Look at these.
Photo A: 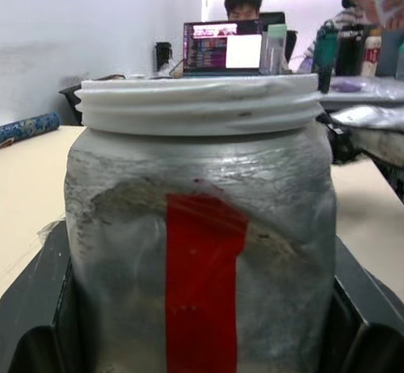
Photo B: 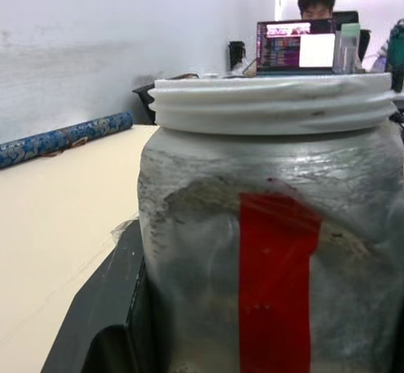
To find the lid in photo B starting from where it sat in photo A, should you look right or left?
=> Right
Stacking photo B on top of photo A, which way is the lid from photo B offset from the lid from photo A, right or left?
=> Right
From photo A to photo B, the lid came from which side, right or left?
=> Left
